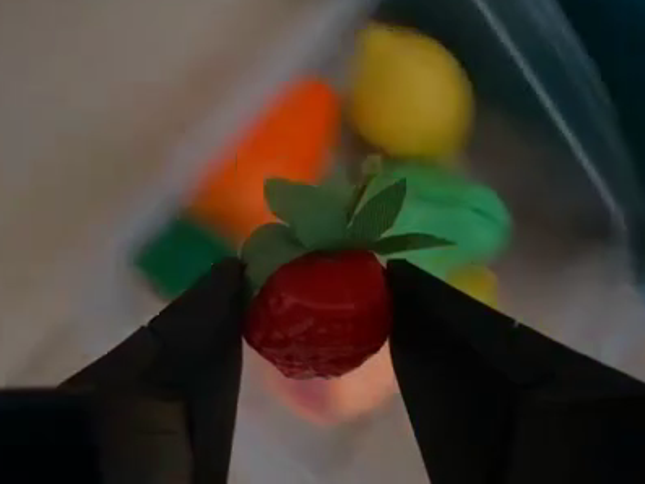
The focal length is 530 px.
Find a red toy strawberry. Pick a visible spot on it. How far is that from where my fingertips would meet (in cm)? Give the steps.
Where the fingertips would meet: pixel (315, 287), depth ≈ 11.0 cm
Red toy strawberry: pixel (319, 311), depth ≈ 9.2 cm
Forward = object depth − fingertip depth = 9.2 − 11.0 = -1.8 cm
Right of the fingertips ≈ -0.1 cm
Down from the fingertips ≈ 0.1 cm
Total distance = √(forward² + right² + down²) = √((-1.8)² + (-0.1)² + 0.1²) = 1.8 cm
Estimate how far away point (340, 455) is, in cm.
22.6
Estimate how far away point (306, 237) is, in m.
0.102
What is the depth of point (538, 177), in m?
0.261
